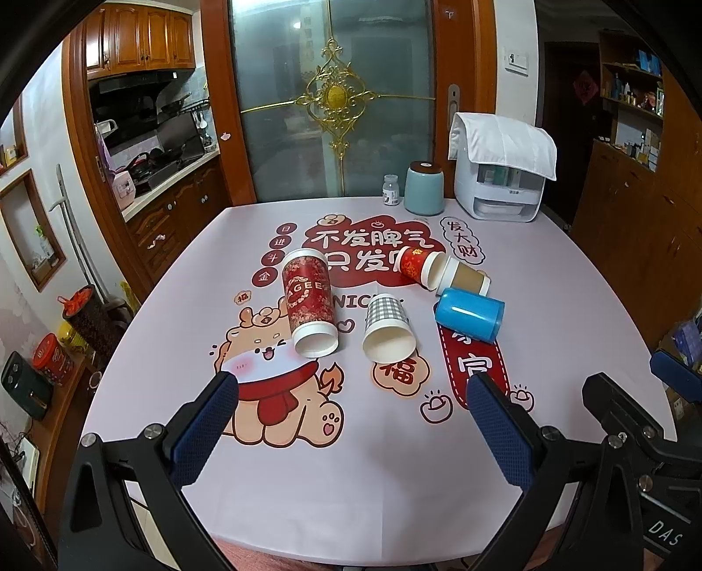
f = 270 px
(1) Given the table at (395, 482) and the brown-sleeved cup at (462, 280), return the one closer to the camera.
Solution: The table.
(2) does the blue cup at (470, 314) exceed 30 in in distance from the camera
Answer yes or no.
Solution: no
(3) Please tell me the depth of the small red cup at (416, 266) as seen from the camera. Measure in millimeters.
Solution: The camera is 462 mm from the small red cup at (416, 266).
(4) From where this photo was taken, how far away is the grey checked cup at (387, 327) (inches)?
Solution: Looks like 13.3 in.
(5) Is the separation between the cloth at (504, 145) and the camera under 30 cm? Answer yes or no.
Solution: no
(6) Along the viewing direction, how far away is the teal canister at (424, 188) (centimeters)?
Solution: Roughly 64.7 cm from the viewpoint.
